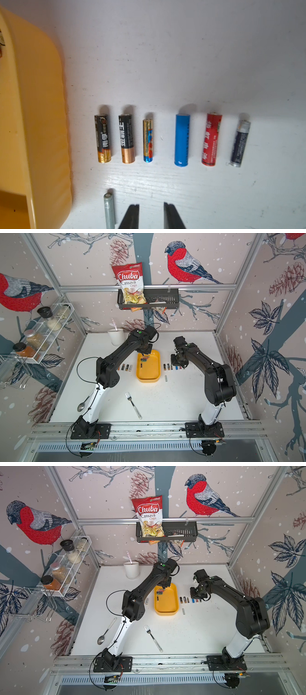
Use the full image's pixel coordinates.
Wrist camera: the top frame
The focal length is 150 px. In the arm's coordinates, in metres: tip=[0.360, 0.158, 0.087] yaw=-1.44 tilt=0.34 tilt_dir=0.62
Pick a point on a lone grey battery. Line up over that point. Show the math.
Lone grey battery: pixel (109, 212)
Spot straight below the gripper: (160, 162)
Gap right in the picture ≈ -0.058 m
Gap up in the picture ≈ -0.058 m
Picture right, in the arm's axes = (cos(yaw), sin(yaw)) = (cos(-1.44), sin(-1.44)) = (0.130, -0.991)
Picture up, in the arm's axes = (-sin(yaw), cos(yaw)) = (0.991, 0.130)
Move = gap right · picture right + gap up · picture up = -0.058 · (0.130, -0.991) + (-0.058) · (0.991, 0.130) = (-0.065, 0.050) m
Target = tip + move = (0.360, 0.158) + (-0.065, 0.050) = (0.295, 0.208) m
Length of the move = √((-0.065)² + 0.050²) = 0.082 m
Lined up to begin with (within 0.02 m)? 0.082 ≥ 0.02, so no
